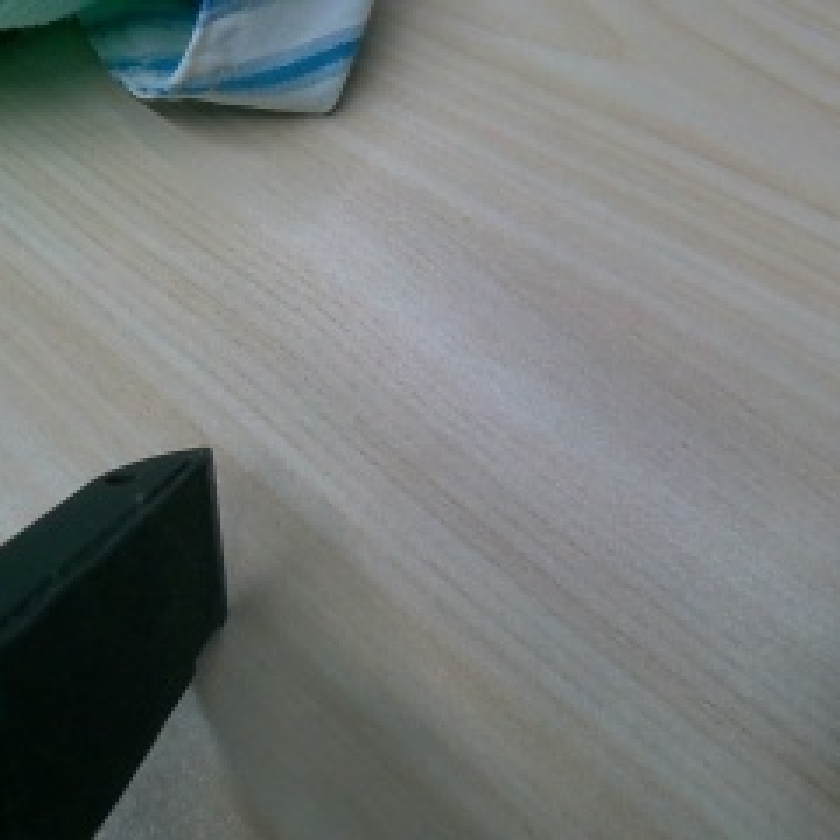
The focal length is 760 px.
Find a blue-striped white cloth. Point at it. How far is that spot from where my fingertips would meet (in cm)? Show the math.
Where the fingertips would meet: pixel (573, 464), depth ≈ 11.2 cm
Blue-striped white cloth: pixel (260, 54), depth ≈ 13.1 cm
Ahead = object depth − fingertip depth = 13.1 − 11.2 = 1.9 cm
Right of the fingertips ≈ -5.3 cm
Down from the fingertips ≈ -7.0 cm
Straight-line distance = √(ahead² + right² + down²) = √(1.9² + (-5.3)² + (-7.0)²) = 9.0 cm
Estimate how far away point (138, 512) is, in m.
0.064
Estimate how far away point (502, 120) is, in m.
0.138
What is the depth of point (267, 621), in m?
0.098
